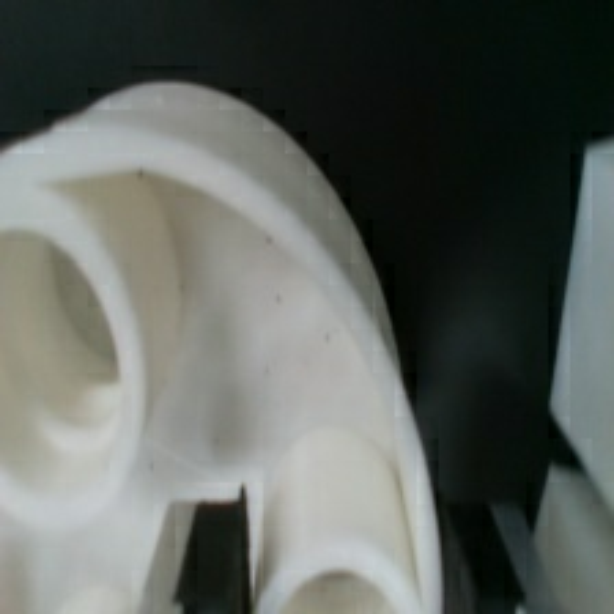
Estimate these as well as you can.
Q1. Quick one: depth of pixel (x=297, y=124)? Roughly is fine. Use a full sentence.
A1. Relative to the camera, pixel (x=297, y=124) sits at a depth of 4 in.

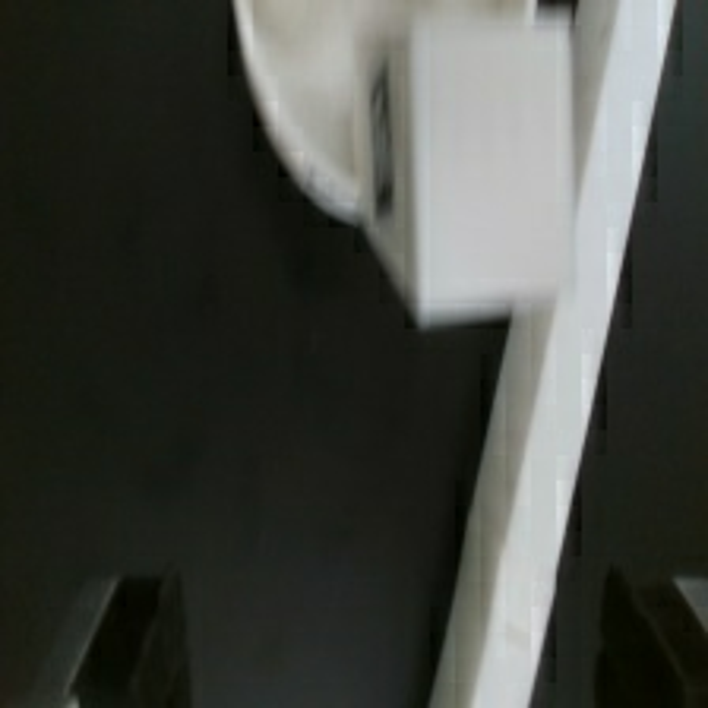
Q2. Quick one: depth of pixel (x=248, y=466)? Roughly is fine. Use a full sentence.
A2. Relative to the camera, pixel (x=248, y=466) sits at a depth of 7 in.

